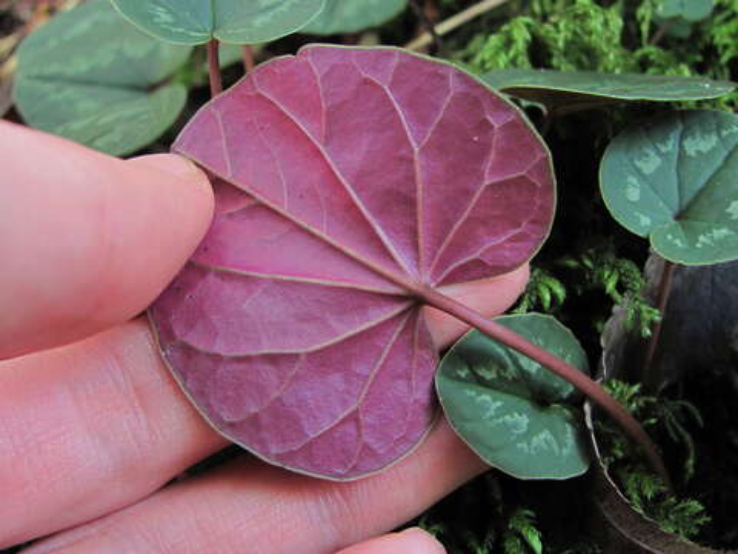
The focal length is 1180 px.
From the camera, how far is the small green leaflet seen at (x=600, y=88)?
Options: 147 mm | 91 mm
147 mm
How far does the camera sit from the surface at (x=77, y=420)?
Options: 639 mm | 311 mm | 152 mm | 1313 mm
152 mm
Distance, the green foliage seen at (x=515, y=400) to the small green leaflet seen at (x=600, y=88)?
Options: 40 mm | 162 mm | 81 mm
40 mm
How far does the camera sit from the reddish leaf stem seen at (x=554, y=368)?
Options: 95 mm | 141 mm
141 mm
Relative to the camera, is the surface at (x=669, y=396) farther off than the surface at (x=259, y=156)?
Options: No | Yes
Yes
